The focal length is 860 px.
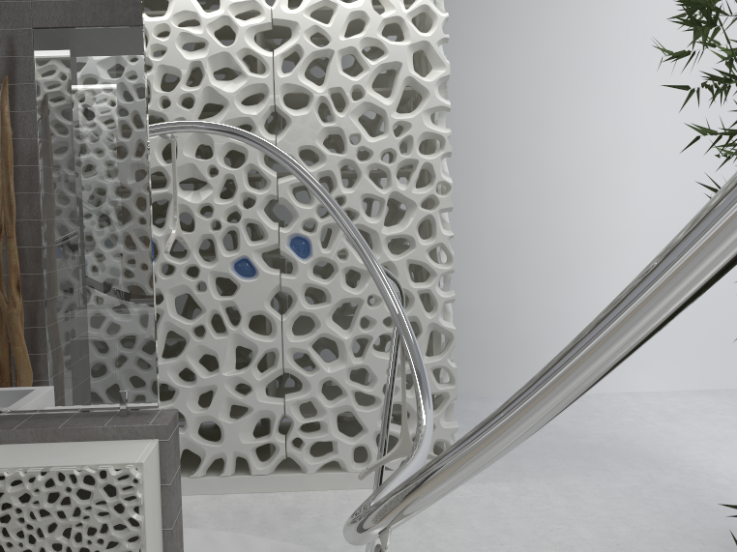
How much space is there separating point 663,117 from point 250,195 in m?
4.04

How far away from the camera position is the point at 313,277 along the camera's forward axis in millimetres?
4920

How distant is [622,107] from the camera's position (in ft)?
23.7

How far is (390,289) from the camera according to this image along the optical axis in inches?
142

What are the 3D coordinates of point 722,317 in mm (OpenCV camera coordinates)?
(2984, 348, 7423)

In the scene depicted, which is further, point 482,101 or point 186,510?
point 482,101

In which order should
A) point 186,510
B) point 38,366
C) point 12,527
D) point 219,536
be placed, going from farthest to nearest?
point 186,510 > point 219,536 > point 38,366 > point 12,527

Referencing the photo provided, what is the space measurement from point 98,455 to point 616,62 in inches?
238

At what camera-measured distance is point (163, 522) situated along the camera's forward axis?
2.54 meters

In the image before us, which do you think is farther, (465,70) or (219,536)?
(465,70)

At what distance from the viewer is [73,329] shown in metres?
2.61

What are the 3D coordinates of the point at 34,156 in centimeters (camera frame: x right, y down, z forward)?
(-102, -36, 256)

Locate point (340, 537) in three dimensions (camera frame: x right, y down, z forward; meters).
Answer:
(-0.14, 1.29, 4.28)

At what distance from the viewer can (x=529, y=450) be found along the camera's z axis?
5742 mm

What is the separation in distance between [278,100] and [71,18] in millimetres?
2311

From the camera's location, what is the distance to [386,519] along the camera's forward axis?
1596 mm

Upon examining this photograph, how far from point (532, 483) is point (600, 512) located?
1.79 feet

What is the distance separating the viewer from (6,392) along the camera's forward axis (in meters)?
2.60

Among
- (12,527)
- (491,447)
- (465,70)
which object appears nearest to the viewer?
(491,447)

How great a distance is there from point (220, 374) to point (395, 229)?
130 cm

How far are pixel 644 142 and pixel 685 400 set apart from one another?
2142 millimetres

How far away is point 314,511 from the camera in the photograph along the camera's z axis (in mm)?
4641

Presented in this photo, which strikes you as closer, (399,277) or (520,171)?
(399,277)
